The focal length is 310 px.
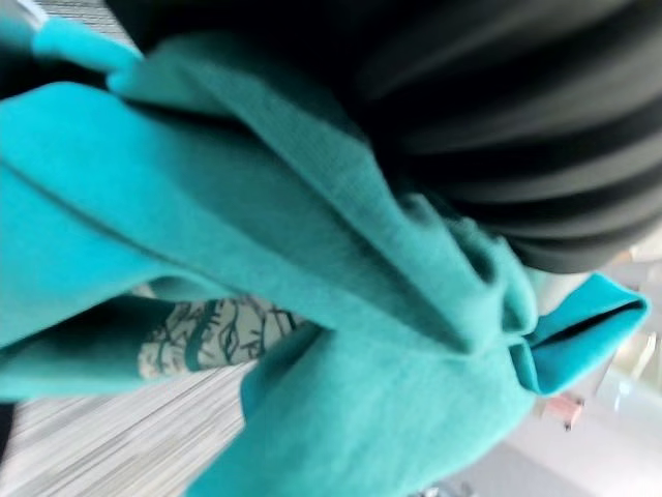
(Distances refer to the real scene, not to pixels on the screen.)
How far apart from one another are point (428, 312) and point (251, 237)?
0.142 feet

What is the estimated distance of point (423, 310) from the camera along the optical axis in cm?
7.1

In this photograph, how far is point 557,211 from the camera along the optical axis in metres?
0.070

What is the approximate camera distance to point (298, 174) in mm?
66

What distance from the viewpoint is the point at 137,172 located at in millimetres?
65

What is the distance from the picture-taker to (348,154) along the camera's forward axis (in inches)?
2.36

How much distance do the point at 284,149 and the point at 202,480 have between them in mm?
85

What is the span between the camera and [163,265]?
0.068 m

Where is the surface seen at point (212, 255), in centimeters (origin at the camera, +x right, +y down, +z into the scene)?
(-2.8, -0.1, 6.9)

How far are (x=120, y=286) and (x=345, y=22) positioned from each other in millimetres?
68

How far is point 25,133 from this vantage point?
0.063m

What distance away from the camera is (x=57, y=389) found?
8.9 centimetres

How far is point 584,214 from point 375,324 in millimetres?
52

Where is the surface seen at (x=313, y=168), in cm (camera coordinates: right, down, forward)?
(-0.5, -1.8, 6.1)

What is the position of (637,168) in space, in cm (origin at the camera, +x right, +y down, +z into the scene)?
(5.8, -1.8, 6.1)

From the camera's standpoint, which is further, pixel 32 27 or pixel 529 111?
pixel 32 27

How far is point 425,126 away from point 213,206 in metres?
0.046

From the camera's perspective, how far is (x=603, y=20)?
43mm
